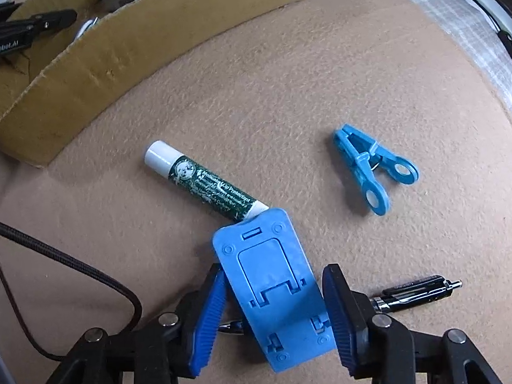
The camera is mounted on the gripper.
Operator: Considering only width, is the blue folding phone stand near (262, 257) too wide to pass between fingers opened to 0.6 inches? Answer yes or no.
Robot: Yes
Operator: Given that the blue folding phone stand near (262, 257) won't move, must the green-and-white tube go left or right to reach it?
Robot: Right
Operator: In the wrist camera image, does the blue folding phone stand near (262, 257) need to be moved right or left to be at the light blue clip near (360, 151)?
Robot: Right
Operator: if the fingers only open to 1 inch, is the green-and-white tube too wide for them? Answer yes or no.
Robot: No
